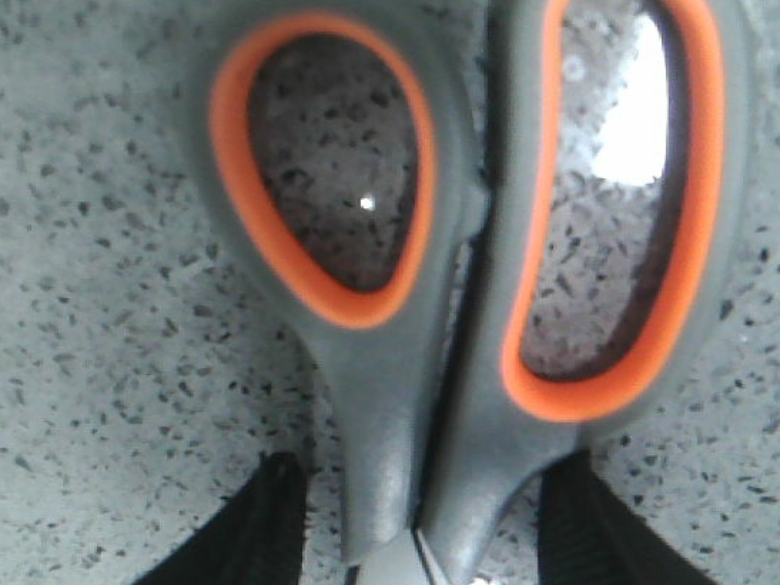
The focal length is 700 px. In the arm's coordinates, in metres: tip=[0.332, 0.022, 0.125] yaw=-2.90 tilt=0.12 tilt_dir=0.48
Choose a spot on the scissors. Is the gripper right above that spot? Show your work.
Scissors: at (491, 421)
Going straight down, the gripper lands at: (426, 499)
Offset right in the picture ≈ 0.010 m
Offset up in the picture ≈ 0.015 m
Picture right, in the arm's axes = (cos(yaw), sin(yaw)) = (cos(-2.90), sin(-2.90)) = (-0.971, -0.239)
Picture up, in the arm's axes = (-sin(yaw), cos(yaw)) = (0.239, -0.971)
Move = offset right × picture right + offset up × picture up = 0.010 × (-0.971, -0.239) + 0.015 × (0.239, -0.971) = (-0.006, -0.017) m
Target = tip + move = (0.332, 0.022) + (-0.006, -0.017) = (0.326, 0.005) m
Length of the move = √((-0.006)² + (-0.017)²) = 0.018 m
Lined up (within 0.02 m)? 0.018 < 0.02, so yes
